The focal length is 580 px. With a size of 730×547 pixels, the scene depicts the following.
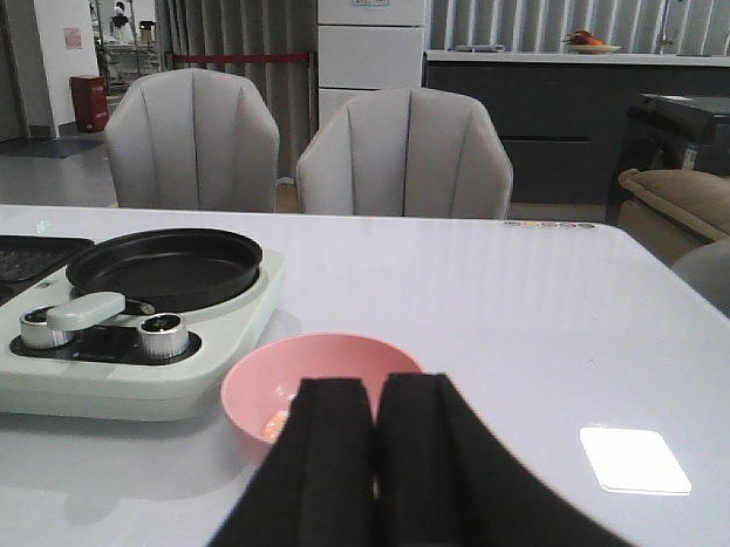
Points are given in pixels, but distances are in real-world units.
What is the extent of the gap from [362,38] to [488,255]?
264.5cm

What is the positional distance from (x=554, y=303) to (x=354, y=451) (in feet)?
1.909

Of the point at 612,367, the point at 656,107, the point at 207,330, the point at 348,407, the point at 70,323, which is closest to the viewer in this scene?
the point at 348,407

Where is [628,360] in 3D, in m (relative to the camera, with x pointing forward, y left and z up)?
(0.525, -0.236, -0.078)

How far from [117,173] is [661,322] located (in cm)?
149.2

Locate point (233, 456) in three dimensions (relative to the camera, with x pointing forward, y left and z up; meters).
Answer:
(0.396, 0.089, -0.124)

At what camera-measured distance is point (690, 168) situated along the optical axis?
166.9 centimetres

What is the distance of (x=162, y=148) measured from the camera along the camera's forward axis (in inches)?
67.79

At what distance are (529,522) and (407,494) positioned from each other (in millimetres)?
18

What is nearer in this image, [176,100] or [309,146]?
[309,146]

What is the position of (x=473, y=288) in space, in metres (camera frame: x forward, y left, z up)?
(0.664, -0.125, -0.017)

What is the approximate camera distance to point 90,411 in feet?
1.281

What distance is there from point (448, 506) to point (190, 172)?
1.816 metres

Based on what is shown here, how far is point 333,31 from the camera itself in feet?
10.188

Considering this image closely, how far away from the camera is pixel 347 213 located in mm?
1343

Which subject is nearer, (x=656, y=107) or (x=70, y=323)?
(x=70, y=323)

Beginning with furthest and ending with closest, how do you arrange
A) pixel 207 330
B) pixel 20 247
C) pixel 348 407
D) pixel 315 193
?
pixel 315 193, pixel 20 247, pixel 207 330, pixel 348 407

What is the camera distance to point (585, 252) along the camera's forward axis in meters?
0.781

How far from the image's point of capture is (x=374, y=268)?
28.08 inches

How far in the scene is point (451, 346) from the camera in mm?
540

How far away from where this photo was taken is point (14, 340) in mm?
411

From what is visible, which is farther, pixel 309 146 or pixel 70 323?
pixel 309 146

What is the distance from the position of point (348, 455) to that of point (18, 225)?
2.979 feet
